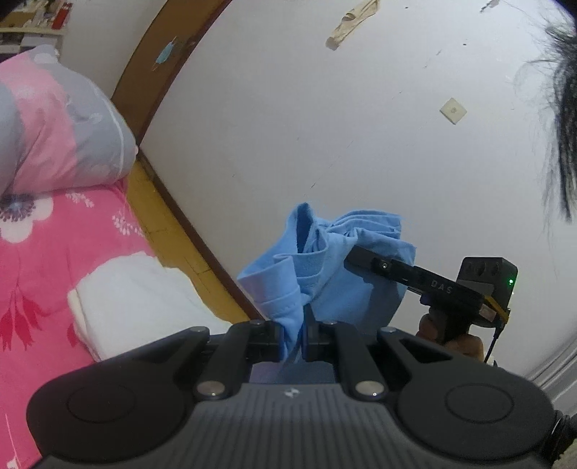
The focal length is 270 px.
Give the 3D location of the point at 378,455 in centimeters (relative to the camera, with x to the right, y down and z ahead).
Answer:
(1.8, 4.2, 3.9)

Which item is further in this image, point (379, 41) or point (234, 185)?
point (234, 185)

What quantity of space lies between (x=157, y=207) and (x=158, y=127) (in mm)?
602

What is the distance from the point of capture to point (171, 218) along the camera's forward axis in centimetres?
163.6

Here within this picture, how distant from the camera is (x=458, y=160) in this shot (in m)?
0.856

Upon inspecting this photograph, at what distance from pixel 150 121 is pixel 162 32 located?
795mm

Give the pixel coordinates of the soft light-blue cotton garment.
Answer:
[321, 267]

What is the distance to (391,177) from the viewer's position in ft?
3.301

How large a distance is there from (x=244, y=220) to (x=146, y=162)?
104.8 centimetres

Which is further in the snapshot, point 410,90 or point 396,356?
point 410,90

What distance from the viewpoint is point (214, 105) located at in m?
1.366

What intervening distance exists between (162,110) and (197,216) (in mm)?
859

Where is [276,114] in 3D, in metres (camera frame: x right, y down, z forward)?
(-0.071, -0.626, 1.194)

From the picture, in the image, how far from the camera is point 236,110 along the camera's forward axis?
1.302 metres

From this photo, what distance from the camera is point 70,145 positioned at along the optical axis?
47.9cm

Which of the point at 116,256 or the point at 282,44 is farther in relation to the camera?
the point at 282,44

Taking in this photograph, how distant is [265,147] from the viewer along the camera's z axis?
1.254 m

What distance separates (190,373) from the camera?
6.9cm
